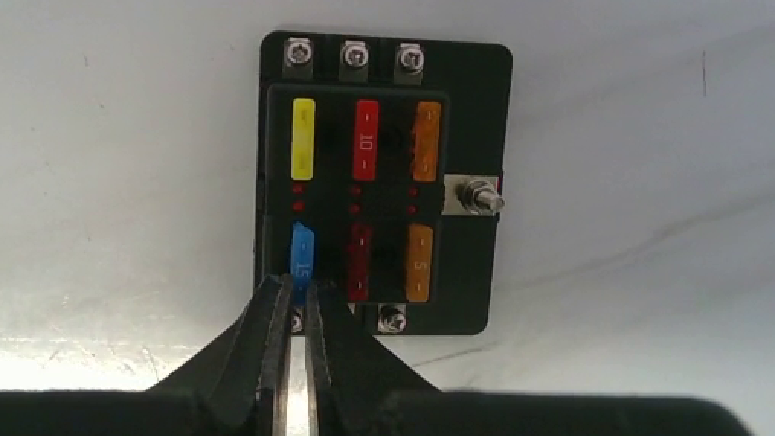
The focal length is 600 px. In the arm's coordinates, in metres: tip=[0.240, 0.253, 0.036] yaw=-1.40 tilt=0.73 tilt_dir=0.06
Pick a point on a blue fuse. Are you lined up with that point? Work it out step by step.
Blue fuse: at (302, 238)
Going straight down, the gripper lands at: (281, 266)
Gap right in the picture ≈ 0.004 m
Gap up in the picture ≈ 0.013 m
Picture right, in the arm's axes = (cos(yaw), sin(yaw)) = (cos(-1.40), sin(-1.40)) = (0.170, -0.985)
Picture up, in the arm's axes = (-sin(yaw), cos(yaw)) = (0.985, 0.170)
Move = gap right × picture right + gap up × picture up = 0.004 × (0.170, -0.985) + 0.013 × (0.985, 0.170) = (0.013, -0.002) m
Goal = tip + move = (0.240, 0.253) + (0.013, -0.002) = (0.253, 0.251) m
Length of the move = √(0.013² + (-0.002)²) = 0.013 m
Lined up (within 0.02 m)? 0.013 < 0.02, so yes
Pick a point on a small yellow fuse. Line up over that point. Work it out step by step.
Small yellow fuse: at (302, 107)
Going straight down, the gripper lands at: (281, 266)
Gap right in the picture ≈ 0.005 m
Gap up in the picture ≈ 0.045 m
Picture right, in the arm's axes = (cos(yaw), sin(yaw)) = (cos(-1.40), sin(-1.40)) = (0.170, -0.985)
Picture up, in the arm's axes = (-sin(yaw), cos(yaw)) = (0.985, 0.170)
Move = gap right × picture right + gap up × picture up = 0.005 × (0.170, -0.985) + 0.045 × (0.985, 0.170) = (0.045, 0.003) m
Goal = tip + move = (0.240, 0.253) + (0.045, 0.003) = (0.285, 0.256) m
Length of the move = √(0.045² + 0.003²) = 0.045 m
Lined up before the move (within 0.02 m)? 0.045 ≥ 0.02, so no
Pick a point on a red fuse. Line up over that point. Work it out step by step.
Red fuse: at (368, 109)
Going straight down, the gripper lands at: (281, 266)
Gap right in the picture ≈ 0.021 m
Gap up in the picture ≈ 0.044 m
Picture right, in the arm's axes = (cos(yaw), sin(yaw)) = (cos(-1.40), sin(-1.40)) = (0.170, -0.985)
Picture up, in the arm's axes = (-sin(yaw), cos(yaw)) = (0.985, 0.170)
Move = gap right × picture right + gap up × picture up = 0.021 × (0.170, -0.985) + 0.044 × (0.985, 0.170) = (0.047, -0.013) m
Goal = tip + move = (0.240, 0.253) + (0.047, -0.013) = (0.287, 0.240) m
Length of the move = √(0.047² + (-0.013)²) = 0.049 m
Lined up before the move (within 0.02 m)? 0.049 ≥ 0.02, so no
